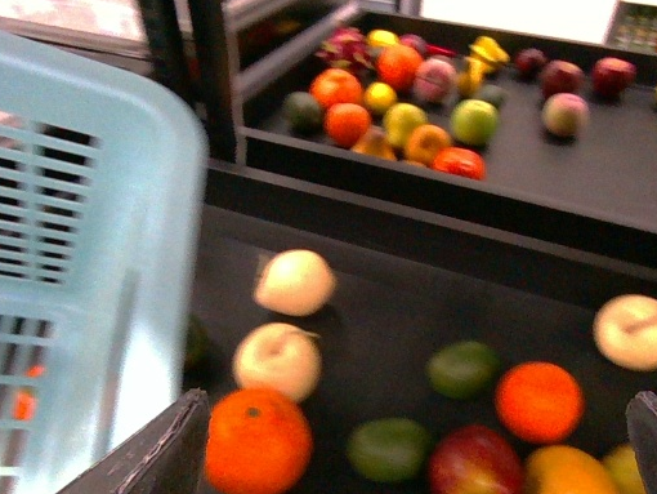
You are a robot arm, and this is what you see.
**Question:** If the gripper needs to retreat from the red apple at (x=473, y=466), does it go right or left from the camera's viewpoint?
**Answer:** left

**Question:** Would turning the camera left swing it toward or away from the red apple?
**Answer:** away from

